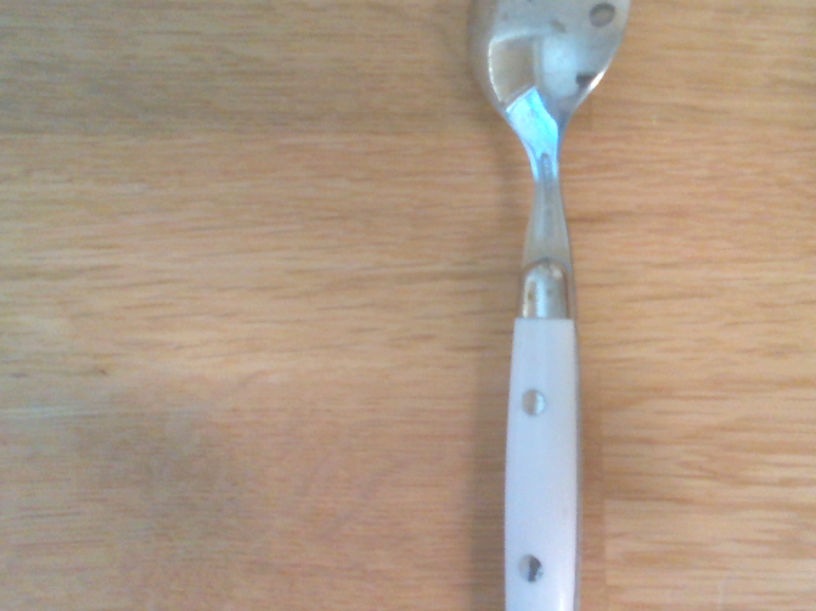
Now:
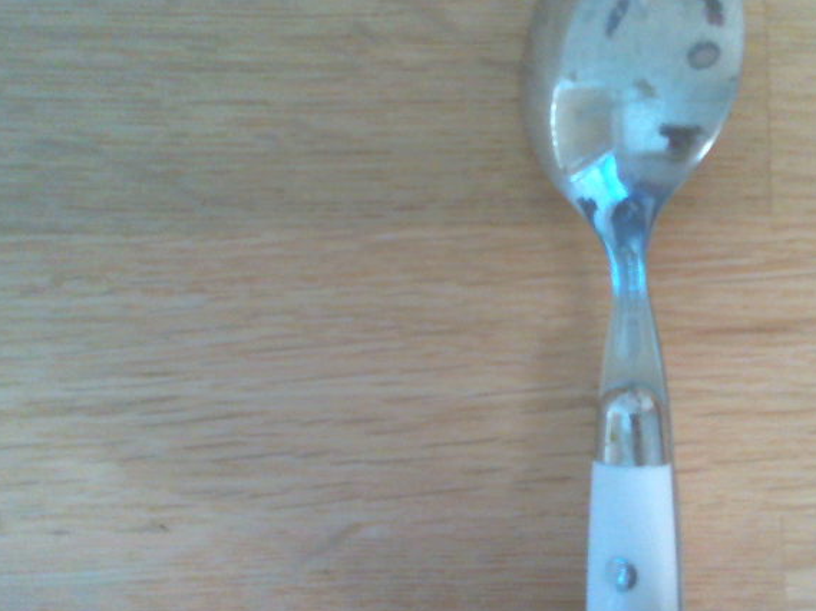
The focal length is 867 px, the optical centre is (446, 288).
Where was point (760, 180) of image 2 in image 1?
[584, 103]
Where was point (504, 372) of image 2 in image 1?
[382, 250]
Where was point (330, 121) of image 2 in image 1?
[248, 50]
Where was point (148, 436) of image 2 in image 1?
[94, 296]
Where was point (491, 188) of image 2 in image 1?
[374, 105]
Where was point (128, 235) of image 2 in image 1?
[84, 136]
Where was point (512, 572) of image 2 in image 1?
[385, 410]
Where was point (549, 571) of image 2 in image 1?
[415, 409]
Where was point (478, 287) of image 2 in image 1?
[363, 183]
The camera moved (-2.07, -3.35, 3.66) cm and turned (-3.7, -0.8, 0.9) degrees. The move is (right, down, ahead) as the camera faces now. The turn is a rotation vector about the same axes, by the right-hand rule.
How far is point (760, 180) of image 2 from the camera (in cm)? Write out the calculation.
Same point in image 1: (584, 103)
Lens distortion: small
With the camera's turn undone = (584, 103) rotated by (3.7, 0.8, -0.9) degrees = (595, 41)
Shift in x = 595 - 760 = -165 px
Pixels from centre = 595 - 446 = 149 px
Depth = (focal length * move right - pixels from centre * move ahead) / shift = (867 * (-2.07) - 149 * 3.66) / (-165) = (-1794.69 - 545.34) / (-165) = -2340.03 / (-165) = 14.2 cm
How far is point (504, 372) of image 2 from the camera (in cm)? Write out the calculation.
Same point in image 1: (382, 250)
Lens distortion: small
With the camera's turn undone = (382, 250) rotated by (3.7, 0.8, -0.9) degrees = (393, 195)
Shift in y = 195 - 372 = -177 px
Pixels from centre = 195 - 288 = -93 px
Depth = (focal length * move down - pixels from centre * move ahead) / shift = (867 * (-3.35) - (-93) * 3.66) / (-177) = (-2904.45 - (-340.38)) / (-177) = -2564.07 / (-177) = 14.5 cm
